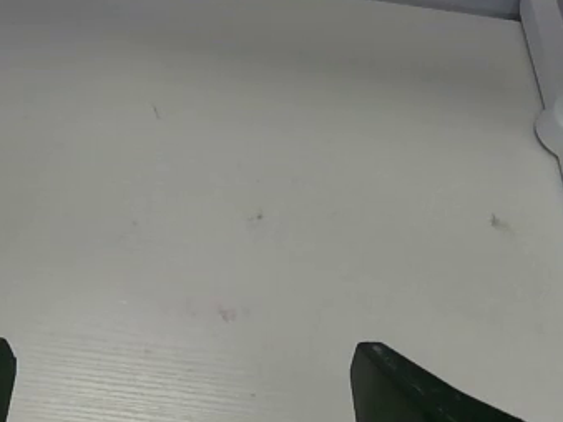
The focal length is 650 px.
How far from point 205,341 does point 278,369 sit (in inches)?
2.09

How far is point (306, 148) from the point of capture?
0.56 m

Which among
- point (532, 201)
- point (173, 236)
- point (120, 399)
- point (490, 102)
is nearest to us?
point (120, 399)

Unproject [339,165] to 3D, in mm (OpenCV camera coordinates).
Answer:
(46, -37, 550)

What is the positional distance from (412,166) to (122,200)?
241 mm

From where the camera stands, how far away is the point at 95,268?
17.92 inches

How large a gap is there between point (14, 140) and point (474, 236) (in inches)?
14.72

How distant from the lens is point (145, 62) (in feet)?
1.92

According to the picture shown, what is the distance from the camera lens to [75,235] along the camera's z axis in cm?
46.9

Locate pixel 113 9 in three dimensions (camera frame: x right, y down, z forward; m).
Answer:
(-0.159, -0.191, 0.621)

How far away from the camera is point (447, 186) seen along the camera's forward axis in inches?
21.84

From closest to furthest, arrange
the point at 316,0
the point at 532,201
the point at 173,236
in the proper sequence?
1. the point at 173,236
2. the point at 532,201
3. the point at 316,0

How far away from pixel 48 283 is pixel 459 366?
0.963ft

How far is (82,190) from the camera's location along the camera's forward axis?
19.40 inches

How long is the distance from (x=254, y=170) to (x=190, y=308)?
136mm

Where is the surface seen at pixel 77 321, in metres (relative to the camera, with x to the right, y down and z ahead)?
(-0.140, 0.075, 0.429)

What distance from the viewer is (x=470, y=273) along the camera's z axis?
508 mm

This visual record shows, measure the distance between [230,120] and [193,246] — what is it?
13.2cm

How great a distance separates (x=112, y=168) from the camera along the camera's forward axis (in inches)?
20.06

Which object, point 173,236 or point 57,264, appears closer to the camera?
point 57,264

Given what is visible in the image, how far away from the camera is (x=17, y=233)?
0.46 meters

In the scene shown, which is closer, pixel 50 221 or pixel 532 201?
pixel 50 221

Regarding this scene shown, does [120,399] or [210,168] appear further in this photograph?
[210,168]
